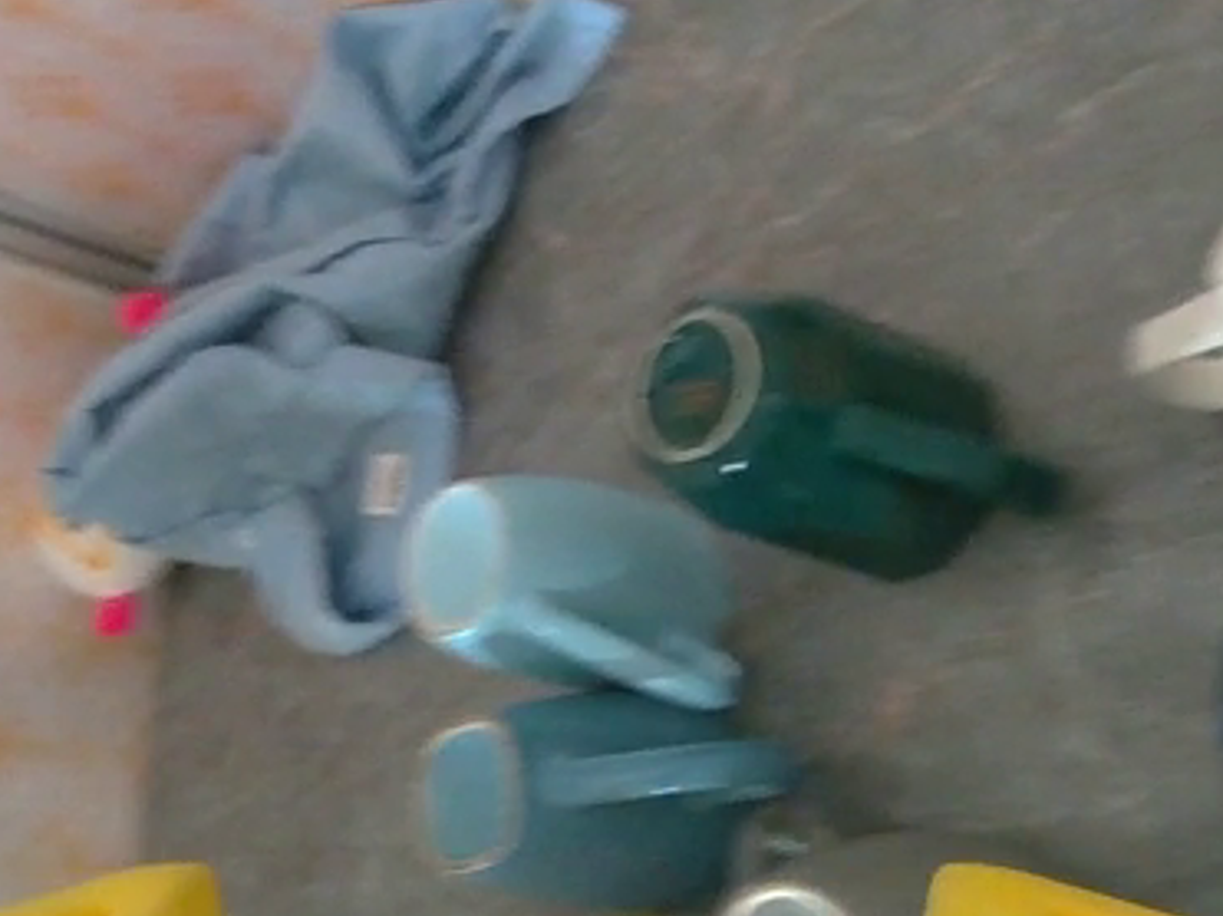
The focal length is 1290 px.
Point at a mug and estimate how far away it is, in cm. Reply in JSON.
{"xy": [552, 581], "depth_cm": 44.9}
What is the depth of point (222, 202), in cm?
78.5
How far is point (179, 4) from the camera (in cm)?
65.7
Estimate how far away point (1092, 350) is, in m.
0.41
